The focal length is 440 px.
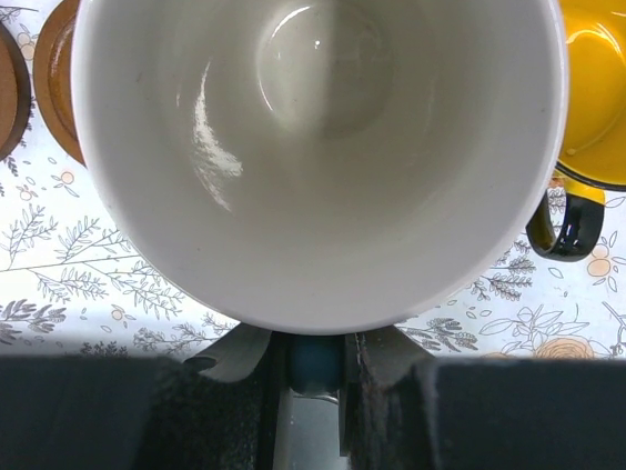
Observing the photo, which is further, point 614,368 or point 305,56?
point 305,56

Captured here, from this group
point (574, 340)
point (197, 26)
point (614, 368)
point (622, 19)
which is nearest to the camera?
point (614, 368)

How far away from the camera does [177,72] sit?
0.301ft

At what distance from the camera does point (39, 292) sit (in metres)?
0.303

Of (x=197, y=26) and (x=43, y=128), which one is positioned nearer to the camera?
(x=197, y=26)

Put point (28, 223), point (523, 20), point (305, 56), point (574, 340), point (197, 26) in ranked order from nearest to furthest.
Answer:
point (523, 20)
point (197, 26)
point (305, 56)
point (574, 340)
point (28, 223)

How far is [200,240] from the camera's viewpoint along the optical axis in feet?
0.293

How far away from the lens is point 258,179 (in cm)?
11.0

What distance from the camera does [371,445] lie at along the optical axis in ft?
0.201

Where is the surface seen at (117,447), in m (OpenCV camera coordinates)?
(-0.014, 0.015, 0.031)

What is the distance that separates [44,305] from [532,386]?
1.124ft

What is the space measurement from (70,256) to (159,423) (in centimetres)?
29.8

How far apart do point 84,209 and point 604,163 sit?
0.297 meters

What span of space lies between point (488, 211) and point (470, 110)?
2.4 cm

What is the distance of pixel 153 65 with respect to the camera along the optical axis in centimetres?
8.4

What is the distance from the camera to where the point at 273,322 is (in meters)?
0.085

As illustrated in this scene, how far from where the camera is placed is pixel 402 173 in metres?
0.103

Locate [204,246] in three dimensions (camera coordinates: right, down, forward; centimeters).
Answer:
(-2.2, 0.2, 8.9)

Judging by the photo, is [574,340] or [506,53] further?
[574,340]

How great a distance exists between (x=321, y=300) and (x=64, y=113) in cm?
24.8

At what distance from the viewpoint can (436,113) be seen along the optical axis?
0.100 m

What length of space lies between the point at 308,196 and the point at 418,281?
39 millimetres

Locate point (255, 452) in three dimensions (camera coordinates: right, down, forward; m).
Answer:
(-0.009, 0.033, 0.066)
